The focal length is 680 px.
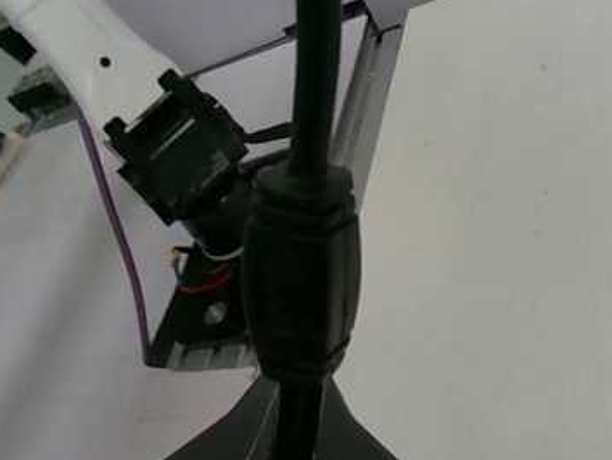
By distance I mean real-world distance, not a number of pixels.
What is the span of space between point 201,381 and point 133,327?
112mm

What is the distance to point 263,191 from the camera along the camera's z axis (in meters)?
0.078

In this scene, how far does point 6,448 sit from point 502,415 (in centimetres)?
40.5

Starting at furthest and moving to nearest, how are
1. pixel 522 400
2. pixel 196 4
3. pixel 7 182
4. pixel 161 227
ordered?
1. pixel 7 182
2. pixel 196 4
3. pixel 161 227
4. pixel 522 400

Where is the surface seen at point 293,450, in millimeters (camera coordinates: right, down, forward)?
(-2, 29, 88)

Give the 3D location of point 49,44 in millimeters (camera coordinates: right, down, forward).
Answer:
(-155, -111, 425)

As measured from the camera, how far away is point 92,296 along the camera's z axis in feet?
2.062

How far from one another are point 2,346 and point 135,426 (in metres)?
0.243

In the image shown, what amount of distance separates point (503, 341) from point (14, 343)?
476mm

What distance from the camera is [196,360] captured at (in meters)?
0.496

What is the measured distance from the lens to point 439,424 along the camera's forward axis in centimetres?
36.0

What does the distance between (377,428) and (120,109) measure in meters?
0.256

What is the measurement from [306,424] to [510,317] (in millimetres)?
320

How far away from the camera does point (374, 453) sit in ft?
0.284

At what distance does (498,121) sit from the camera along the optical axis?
50.8 centimetres

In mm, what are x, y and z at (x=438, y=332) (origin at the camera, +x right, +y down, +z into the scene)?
(80, 62, 404)

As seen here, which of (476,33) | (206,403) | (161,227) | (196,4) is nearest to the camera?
(206,403)

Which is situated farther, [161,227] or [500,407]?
[161,227]

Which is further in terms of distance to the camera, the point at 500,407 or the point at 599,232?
the point at 599,232

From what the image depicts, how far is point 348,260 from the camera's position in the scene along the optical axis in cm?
7.8

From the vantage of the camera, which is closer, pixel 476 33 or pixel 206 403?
pixel 206 403

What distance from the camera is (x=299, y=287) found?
79 millimetres

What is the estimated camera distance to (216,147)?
470 millimetres
